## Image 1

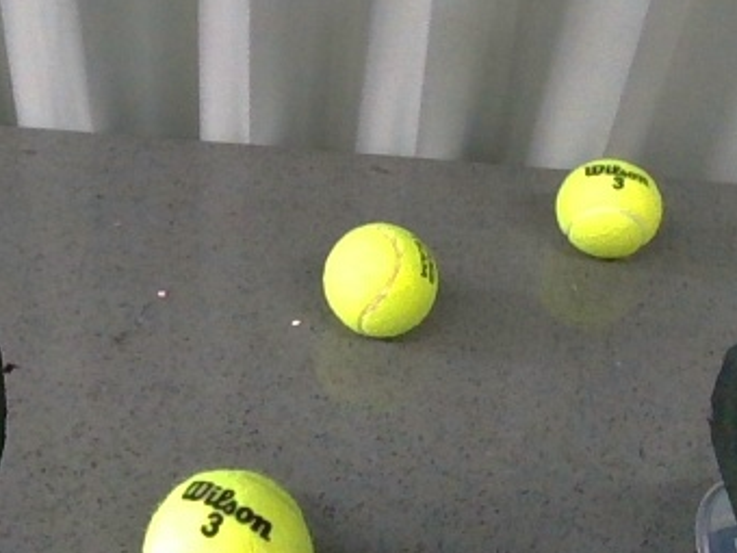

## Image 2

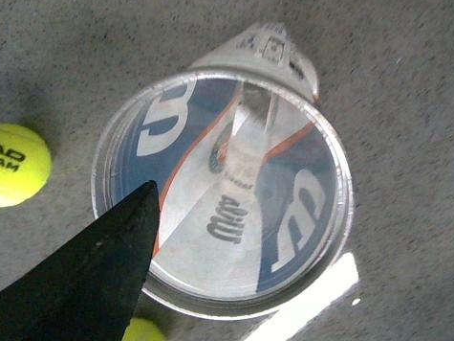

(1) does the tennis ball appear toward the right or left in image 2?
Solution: left
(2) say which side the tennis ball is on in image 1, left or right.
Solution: left
